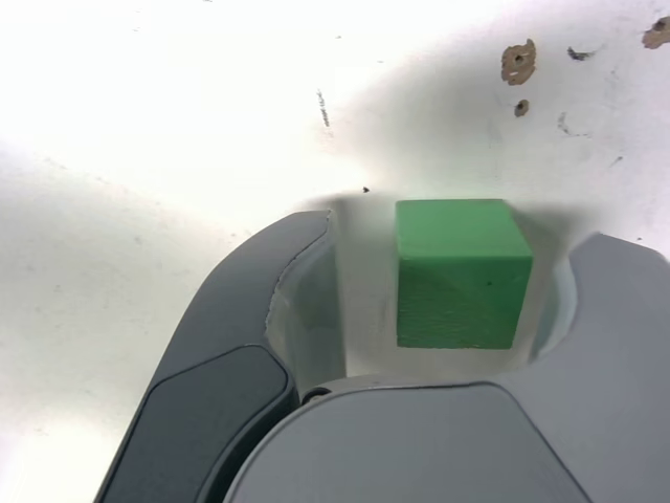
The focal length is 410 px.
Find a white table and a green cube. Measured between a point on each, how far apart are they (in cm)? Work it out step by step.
White table: pixel (190, 126), depth ≈ 15.0 cm
Green cube: pixel (462, 277), depth ≈ 12.0 cm
Offset in the image plane ≈ 10.5 cm
Depth offset = 15.0 − 12.0 = 3.0 cm
Straight-line distance = √(offset in the image plane² + depth offset²) = √(10.5² + 3.0²) = 10.9 cm
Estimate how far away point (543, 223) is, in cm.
15.6
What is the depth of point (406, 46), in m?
0.128
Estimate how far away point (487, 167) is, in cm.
14.7
